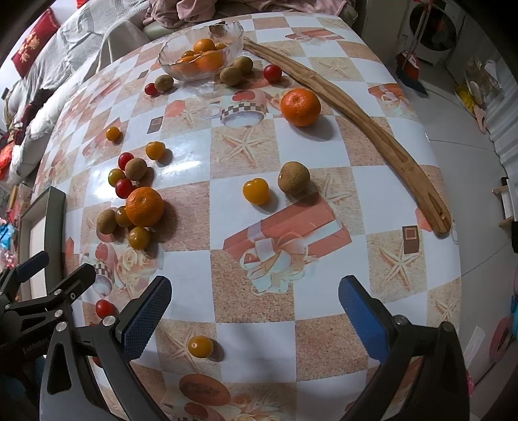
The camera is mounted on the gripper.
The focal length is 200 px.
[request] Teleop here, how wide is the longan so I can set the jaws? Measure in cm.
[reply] 2.5 cm
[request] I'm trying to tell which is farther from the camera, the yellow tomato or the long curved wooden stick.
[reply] the long curved wooden stick
